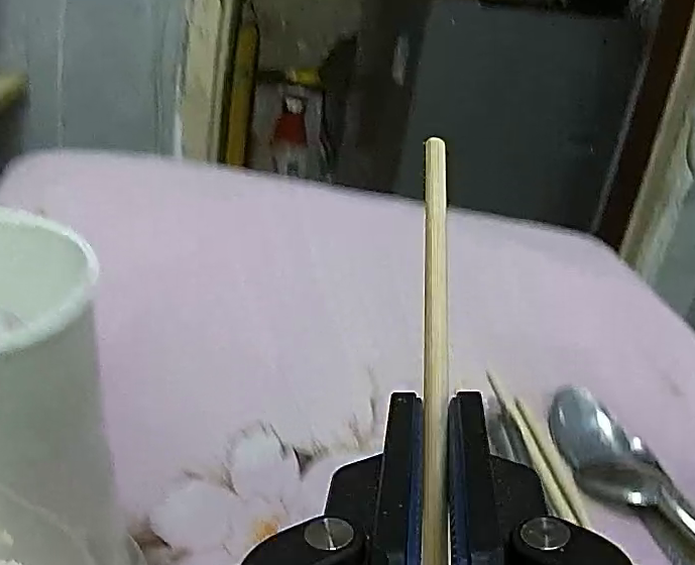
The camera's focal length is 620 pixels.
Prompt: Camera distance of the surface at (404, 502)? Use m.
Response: 0.088 meters

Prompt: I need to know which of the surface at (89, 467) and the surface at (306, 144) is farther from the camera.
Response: the surface at (306, 144)

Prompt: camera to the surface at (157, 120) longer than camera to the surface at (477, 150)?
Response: no

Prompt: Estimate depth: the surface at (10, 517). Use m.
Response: 0.116 meters

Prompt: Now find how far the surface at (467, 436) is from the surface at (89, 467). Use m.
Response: 0.087 meters

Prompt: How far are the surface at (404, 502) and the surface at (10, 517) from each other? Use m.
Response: 0.091 meters

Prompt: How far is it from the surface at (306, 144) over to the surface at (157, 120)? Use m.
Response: 1.009 meters

